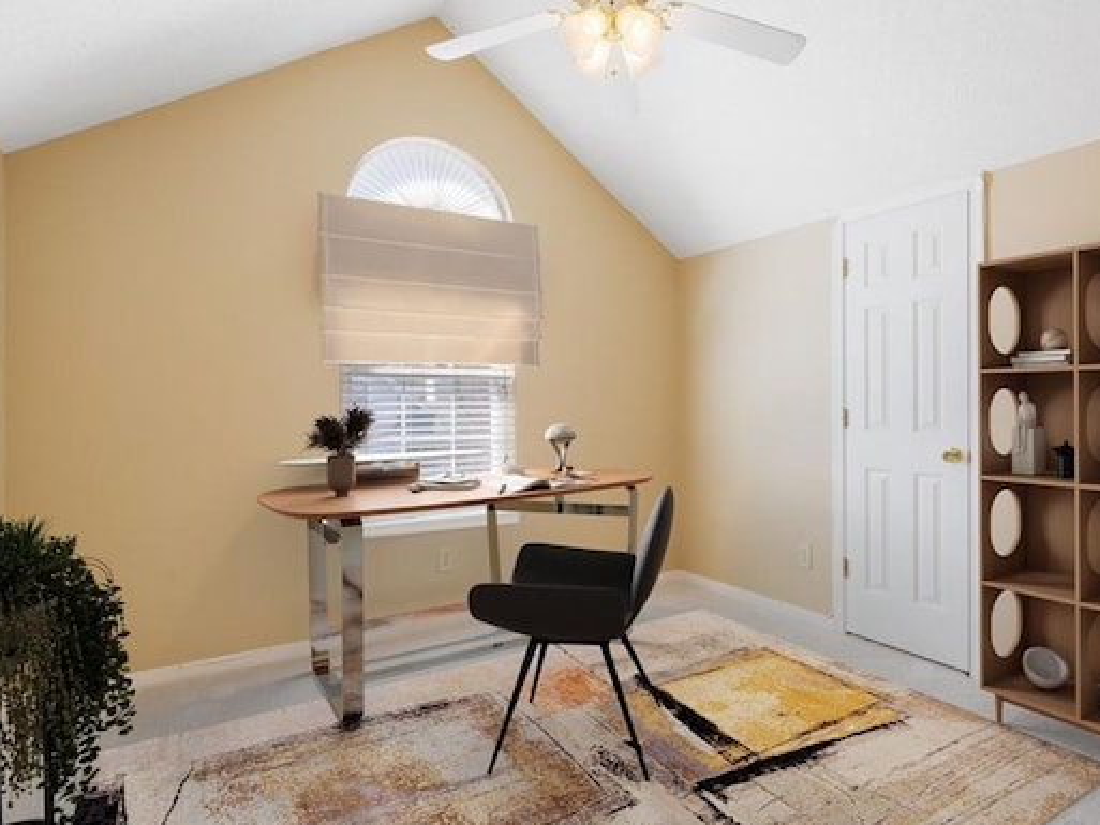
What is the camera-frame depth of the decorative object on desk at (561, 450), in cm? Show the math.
Opposite edges: (553, 424), (569, 473)
Actual size parallel to the image plane ≈ 25.9 cm
Size in the image = √((569 − 553)² + (473 − 424)²) = 52 px
Focal length ≈ 670 px
Depth = focal length × actual size ÷ size in the image = 670 × 25.9 ÷ 52 = 333.7 cm
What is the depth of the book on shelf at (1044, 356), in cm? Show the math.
Opposite edges: (1010, 359), (1071, 356)
Actual size parallel to the image plane ≈ 22.8 cm
Size in the image = √((1071 − 1010)² + (359 − 356)²) = 61 px
Depth = focal length × actual size ÷ size in the image = 670 × 22.8 ÷ 61 = 250.4 cm
